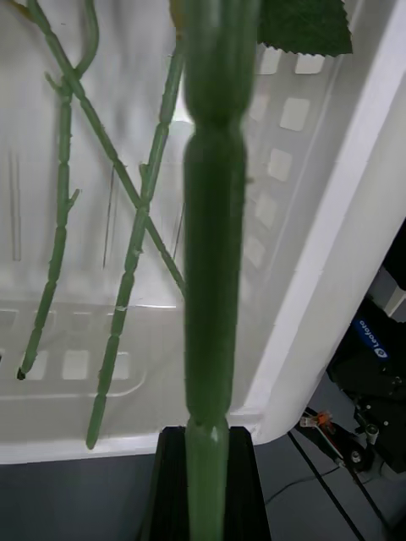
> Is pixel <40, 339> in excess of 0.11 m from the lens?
Yep.
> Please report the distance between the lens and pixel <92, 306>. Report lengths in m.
Its depth is about 0.253 m.
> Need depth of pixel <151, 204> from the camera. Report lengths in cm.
It's about 23.0 cm away.
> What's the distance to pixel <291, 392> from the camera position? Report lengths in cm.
It's roughly 39.3 cm from the lens.
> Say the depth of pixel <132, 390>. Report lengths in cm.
Roughly 20.3 cm from the viewpoint.
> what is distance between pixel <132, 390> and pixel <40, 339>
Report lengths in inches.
They're about 2.8 in apart.
